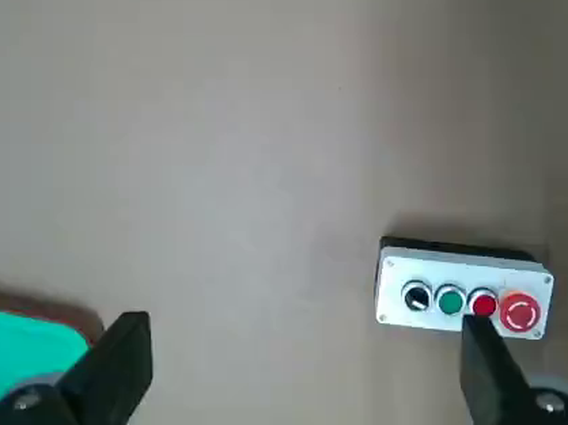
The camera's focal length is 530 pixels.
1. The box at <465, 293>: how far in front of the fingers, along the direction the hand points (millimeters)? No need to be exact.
353 millimeters.
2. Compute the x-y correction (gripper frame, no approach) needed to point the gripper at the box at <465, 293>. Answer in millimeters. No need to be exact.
Right 128 millimeters; down 136 millimeters.
